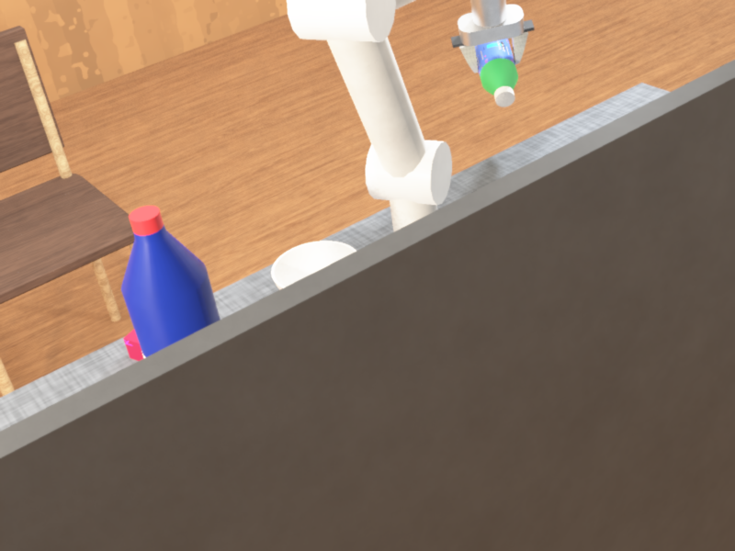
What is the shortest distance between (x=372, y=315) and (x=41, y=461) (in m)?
0.209

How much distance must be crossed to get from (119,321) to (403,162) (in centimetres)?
171.6

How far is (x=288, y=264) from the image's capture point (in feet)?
4.451

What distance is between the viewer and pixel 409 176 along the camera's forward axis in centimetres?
121.5

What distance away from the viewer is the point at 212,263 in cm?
291.0

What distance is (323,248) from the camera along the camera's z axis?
1368 millimetres

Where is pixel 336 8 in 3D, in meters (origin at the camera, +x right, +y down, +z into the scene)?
(-0.031, -0.270, 0.983)

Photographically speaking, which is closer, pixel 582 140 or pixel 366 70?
pixel 582 140

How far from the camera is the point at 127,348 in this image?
1.266 metres

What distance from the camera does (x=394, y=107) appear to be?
44.13 inches

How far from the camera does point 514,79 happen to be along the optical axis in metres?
1.515

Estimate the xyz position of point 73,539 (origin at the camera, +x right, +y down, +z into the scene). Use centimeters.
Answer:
(-16.0, 14.3, 52.8)

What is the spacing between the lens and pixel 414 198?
48.60 inches

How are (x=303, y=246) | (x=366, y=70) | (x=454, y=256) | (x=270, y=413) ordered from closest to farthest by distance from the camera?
(x=270, y=413)
(x=454, y=256)
(x=366, y=70)
(x=303, y=246)

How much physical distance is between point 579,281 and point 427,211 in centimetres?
56.6

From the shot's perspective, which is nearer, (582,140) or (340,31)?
(582,140)

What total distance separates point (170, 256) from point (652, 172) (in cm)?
47.7
